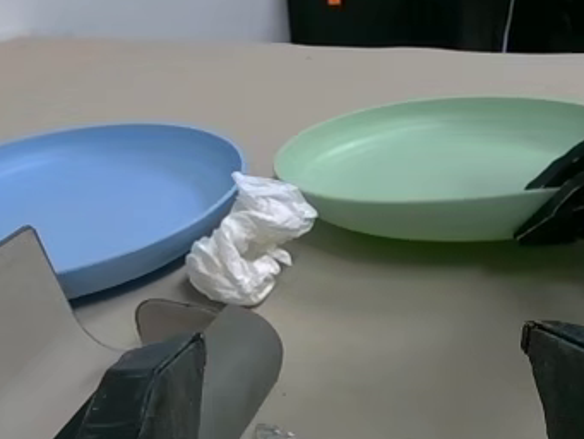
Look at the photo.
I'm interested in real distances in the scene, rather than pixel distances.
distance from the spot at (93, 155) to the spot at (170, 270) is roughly 15.3 cm
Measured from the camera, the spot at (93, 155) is 42.1 cm away.
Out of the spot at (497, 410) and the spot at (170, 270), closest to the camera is the spot at (497, 410).
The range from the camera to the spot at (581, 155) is 26.1 cm.
